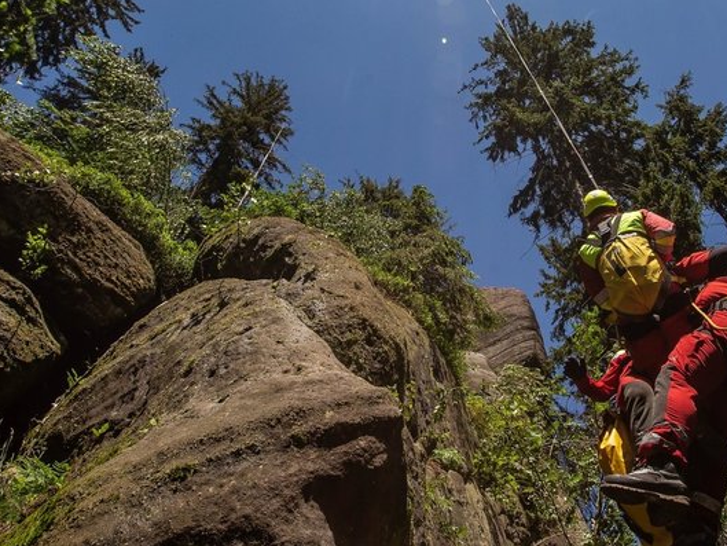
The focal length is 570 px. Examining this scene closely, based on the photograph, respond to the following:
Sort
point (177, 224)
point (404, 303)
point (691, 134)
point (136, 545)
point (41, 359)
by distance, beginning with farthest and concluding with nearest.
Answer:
point (691, 134) > point (177, 224) > point (404, 303) > point (41, 359) > point (136, 545)

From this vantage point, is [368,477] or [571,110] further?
[571,110]

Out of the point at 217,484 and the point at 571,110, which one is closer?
the point at 217,484

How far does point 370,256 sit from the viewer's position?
8447 millimetres

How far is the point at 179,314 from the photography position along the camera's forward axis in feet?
20.1

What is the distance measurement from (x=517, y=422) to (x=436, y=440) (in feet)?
2.87

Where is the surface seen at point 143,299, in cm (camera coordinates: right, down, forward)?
(-252, 25, 730)

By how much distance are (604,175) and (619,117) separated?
1474mm

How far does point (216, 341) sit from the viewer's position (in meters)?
4.83

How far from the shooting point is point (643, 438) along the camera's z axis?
346 cm

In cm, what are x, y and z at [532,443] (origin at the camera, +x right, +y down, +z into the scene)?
(172, 167, 575)

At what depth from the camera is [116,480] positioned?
3.07 m

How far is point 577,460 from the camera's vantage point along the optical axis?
576 cm

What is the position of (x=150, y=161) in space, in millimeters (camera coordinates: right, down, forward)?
(-3106, -1719, 8953)

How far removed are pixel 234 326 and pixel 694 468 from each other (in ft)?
11.9

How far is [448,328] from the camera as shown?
8.03 meters

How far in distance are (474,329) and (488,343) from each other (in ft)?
24.6

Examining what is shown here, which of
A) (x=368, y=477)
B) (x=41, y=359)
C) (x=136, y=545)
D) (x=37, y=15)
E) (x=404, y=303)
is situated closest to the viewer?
(x=136, y=545)

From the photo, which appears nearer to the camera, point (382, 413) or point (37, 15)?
point (382, 413)

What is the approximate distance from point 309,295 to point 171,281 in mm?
2905

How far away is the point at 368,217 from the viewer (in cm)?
903

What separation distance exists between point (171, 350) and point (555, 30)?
47.9ft

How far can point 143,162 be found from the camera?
28.9 ft
